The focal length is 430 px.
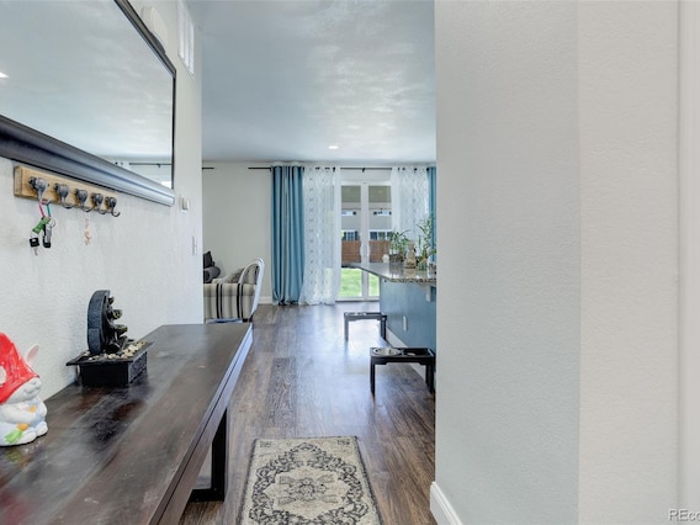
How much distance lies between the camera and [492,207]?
1217 mm

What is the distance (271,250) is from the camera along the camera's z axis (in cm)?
765

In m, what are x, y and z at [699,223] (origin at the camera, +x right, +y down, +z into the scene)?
(0.72, -0.08, 0.88)

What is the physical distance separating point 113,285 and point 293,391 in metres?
1.91

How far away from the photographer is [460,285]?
1463 mm

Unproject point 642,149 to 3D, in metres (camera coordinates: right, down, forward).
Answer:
(0.60, -0.23, 0.87)

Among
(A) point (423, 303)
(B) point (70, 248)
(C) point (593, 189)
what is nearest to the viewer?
(C) point (593, 189)

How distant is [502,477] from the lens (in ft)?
3.87

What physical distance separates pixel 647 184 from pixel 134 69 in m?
1.71

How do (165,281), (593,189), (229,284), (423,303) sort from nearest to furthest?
1. (593,189)
2. (165,281)
3. (423,303)
4. (229,284)

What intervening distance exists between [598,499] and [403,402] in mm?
2107

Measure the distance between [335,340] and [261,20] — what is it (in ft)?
10.5

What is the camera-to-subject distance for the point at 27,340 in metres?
1.00

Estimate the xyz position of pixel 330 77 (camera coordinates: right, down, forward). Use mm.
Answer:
(-169, -1641, 3807)

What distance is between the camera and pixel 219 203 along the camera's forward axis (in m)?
7.61

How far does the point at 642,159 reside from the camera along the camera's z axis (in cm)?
87

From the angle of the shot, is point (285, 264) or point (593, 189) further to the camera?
point (285, 264)

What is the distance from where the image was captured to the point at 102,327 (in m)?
1.20

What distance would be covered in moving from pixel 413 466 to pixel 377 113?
12.7 feet

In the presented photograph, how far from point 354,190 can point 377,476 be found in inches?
256

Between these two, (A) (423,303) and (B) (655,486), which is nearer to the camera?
(B) (655,486)

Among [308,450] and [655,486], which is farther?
[308,450]

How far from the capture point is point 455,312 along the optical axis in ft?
4.95
